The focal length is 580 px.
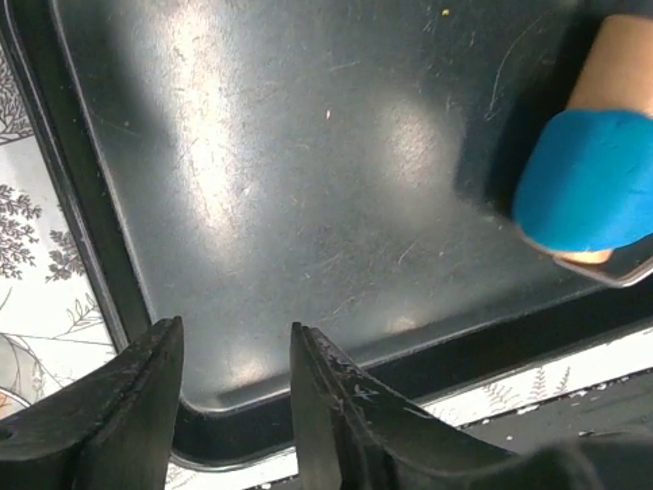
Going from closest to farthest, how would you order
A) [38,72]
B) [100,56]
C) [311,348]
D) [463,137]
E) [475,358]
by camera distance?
[311,348] < [38,72] < [100,56] < [463,137] < [475,358]

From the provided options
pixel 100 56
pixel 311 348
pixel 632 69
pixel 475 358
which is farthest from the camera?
pixel 475 358

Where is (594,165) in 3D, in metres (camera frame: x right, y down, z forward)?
(0.101, -0.030, 0.241)

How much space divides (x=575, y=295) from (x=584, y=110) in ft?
0.387

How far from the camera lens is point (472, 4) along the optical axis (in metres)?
0.236

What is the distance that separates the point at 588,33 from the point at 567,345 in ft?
0.486

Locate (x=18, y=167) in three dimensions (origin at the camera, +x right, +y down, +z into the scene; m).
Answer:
(-0.110, -0.028, 0.195)

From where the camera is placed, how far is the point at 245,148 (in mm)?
225

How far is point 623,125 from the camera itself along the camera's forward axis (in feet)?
0.773

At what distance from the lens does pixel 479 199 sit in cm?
27.9

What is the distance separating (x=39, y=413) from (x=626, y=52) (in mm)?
240

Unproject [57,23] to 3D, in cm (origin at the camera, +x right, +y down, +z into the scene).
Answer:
(-8.7, -7.2, 17.9)

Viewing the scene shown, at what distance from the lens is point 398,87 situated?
23.8 centimetres

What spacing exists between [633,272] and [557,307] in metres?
0.046

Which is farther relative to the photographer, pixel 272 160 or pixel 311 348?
pixel 272 160

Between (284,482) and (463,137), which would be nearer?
(463,137)

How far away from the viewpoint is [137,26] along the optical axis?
19.1 cm

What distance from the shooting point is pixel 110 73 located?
194 millimetres

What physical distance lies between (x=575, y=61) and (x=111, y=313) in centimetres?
21.8

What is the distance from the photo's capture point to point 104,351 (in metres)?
0.239

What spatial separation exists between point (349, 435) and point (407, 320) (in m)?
0.219

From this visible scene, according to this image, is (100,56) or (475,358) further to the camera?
(475,358)

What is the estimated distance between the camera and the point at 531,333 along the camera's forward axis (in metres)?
0.315
